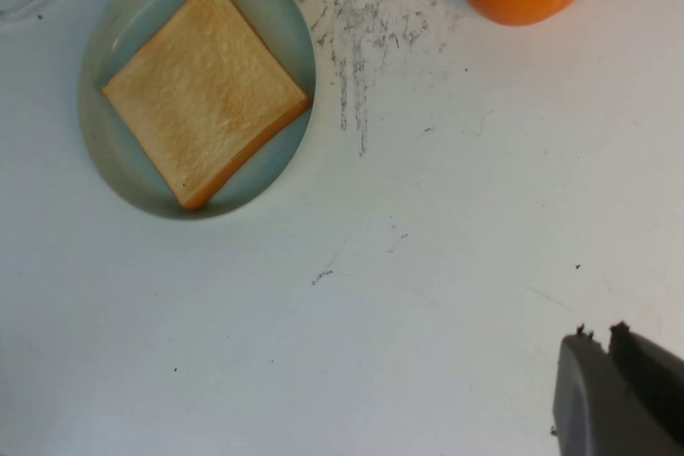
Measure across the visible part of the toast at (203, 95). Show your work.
True span ≈ 11.4 cm
Edge pixels: (141, 145), (266, 46)
Span in pixels = √((266 - 141)² + (145 - 46)²) = 159 px
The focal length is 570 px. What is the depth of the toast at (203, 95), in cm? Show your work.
Depth = focal length · true span / span in pixels = 570 · 11.4 / 159 = 40.9 cm
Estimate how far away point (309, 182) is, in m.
0.397
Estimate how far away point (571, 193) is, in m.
0.352
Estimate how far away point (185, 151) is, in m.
0.398
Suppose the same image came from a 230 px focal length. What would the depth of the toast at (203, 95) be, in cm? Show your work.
Depth = focal length · true span / span in pixels = 230 · 11.4 / 159 = 16.5 cm
